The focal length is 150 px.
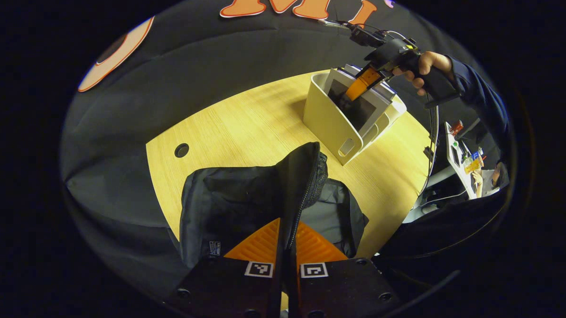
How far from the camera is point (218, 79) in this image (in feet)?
1.37

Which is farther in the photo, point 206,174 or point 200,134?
point 200,134

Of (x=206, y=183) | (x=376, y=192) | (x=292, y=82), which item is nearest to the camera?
(x=206, y=183)

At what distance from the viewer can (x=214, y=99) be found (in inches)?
19.80

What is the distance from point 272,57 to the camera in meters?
0.45

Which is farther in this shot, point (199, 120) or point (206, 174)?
point (199, 120)

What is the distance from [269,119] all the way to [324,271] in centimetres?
51.2

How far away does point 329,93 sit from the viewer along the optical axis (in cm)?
37.1

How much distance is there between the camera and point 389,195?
40.0cm

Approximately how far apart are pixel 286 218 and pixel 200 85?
0.51m

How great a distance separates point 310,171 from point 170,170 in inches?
18.62

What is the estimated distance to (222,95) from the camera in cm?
50.8

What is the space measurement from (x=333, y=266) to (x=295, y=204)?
70mm

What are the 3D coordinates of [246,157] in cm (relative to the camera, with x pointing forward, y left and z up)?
(43.4, 10.5, 0.7)

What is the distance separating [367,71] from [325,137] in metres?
0.26

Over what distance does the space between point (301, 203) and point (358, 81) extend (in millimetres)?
307

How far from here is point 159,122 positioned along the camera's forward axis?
0.40 meters

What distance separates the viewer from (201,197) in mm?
296

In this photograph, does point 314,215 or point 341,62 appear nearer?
point 314,215

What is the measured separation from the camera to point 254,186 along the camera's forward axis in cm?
32.7

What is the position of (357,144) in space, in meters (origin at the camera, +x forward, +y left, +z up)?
(0.343, -0.184, 0.041)

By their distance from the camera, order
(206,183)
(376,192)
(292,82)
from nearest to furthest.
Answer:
(206,183)
(376,192)
(292,82)

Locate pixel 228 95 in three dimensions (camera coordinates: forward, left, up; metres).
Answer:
(0.532, 0.218, 0.287)
